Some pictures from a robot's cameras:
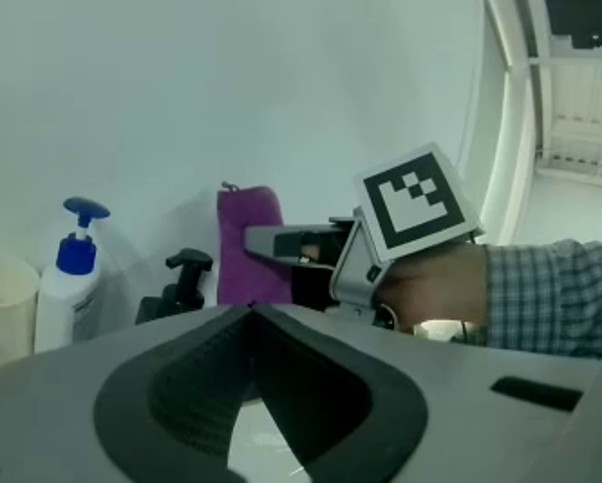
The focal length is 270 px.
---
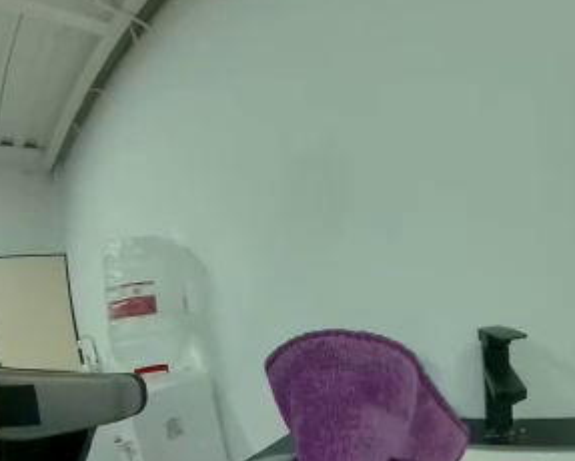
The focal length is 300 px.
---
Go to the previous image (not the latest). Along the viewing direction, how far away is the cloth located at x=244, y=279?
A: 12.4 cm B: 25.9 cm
B: 25.9 cm
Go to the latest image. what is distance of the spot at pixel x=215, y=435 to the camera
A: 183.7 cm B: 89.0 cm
B: 89.0 cm
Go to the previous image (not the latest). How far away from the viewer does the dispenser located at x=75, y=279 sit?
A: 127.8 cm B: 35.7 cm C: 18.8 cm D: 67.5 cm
C: 18.8 cm
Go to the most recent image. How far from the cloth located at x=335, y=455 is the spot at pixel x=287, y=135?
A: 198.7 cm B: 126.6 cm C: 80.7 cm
C: 80.7 cm
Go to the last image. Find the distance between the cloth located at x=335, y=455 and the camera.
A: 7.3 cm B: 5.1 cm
A: 7.3 cm
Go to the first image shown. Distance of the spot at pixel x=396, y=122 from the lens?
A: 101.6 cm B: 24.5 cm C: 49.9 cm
C: 49.9 cm
